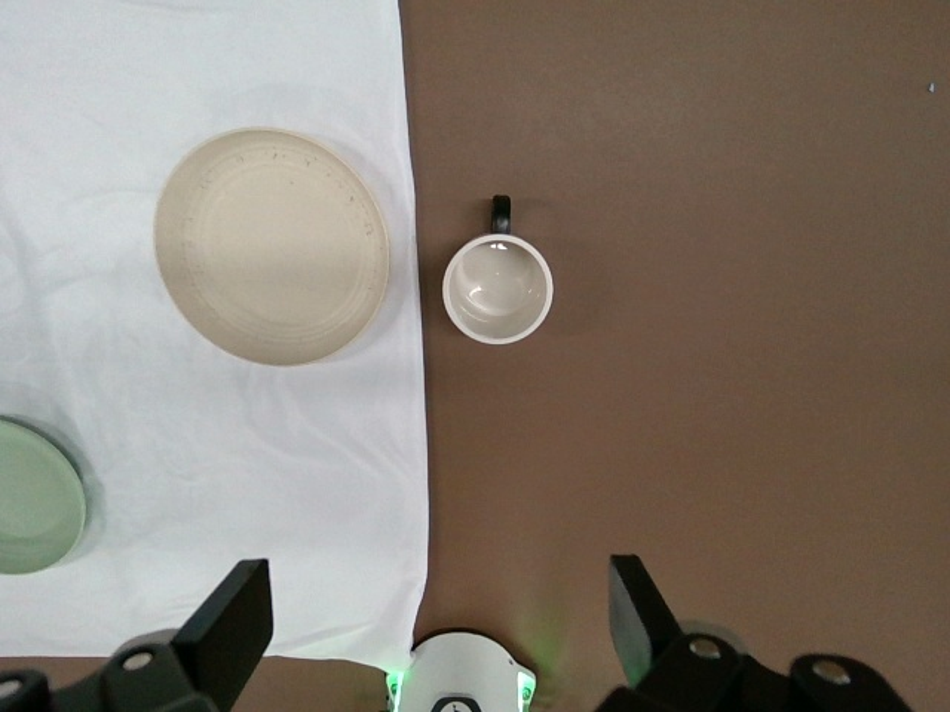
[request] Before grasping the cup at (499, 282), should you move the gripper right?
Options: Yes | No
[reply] Yes
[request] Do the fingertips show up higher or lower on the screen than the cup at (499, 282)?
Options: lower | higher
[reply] lower
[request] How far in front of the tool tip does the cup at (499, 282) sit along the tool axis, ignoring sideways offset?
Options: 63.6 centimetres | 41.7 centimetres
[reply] 41.7 centimetres
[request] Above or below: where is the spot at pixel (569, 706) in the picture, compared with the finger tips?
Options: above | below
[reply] below
